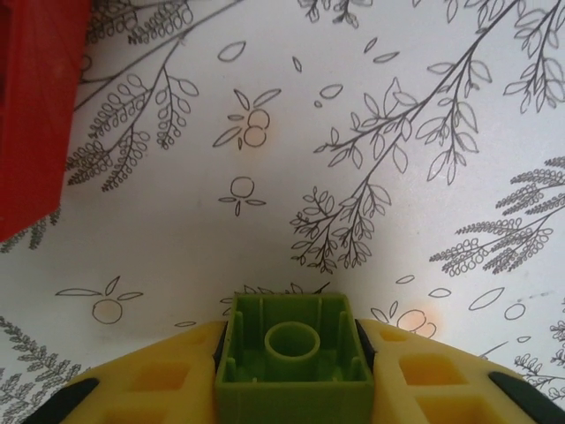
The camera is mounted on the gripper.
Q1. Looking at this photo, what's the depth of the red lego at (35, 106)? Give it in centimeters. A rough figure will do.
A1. Close to 6 centimeters.

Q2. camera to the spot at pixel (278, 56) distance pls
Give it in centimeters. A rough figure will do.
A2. I'd say 8 centimeters.

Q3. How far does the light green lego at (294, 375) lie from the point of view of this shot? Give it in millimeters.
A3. About 83 millimeters.

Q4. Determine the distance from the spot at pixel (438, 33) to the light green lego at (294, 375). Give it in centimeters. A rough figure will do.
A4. About 9 centimeters apart.

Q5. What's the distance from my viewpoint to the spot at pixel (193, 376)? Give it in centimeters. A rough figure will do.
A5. Around 6 centimeters.

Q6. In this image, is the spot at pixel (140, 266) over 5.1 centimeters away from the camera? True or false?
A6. True.

